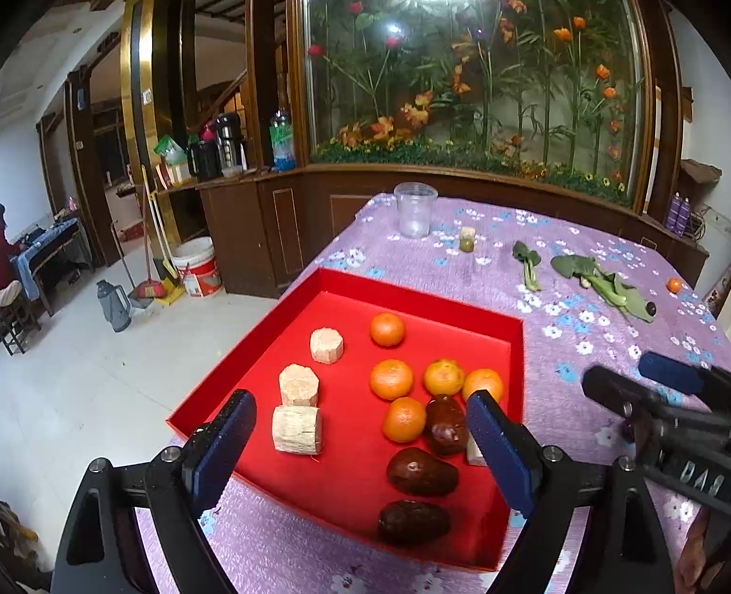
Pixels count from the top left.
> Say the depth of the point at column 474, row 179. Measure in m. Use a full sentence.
Relative to the camera, the point at column 474, row 179 sits at a depth of 1.19 m.
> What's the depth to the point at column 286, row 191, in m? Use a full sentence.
The estimated depth of the point at column 286, row 191 from the camera is 1.38 m.
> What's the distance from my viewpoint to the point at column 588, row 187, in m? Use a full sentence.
From the viewpoint of this photo, the point at column 588, row 187 is 1.06 m away.
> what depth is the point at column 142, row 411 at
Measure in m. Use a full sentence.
The distance between the camera and the point at column 142, row 411 comes out to 0.99 m.
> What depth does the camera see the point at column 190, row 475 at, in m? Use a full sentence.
The point at column 190, row 475 lies at roughly 0.06 m from the camera.
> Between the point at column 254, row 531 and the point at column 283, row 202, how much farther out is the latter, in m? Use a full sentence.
Along the optical axis, the point at column 283, row 202 is offset behind the point at column 254, row 531 by 1.28 m.
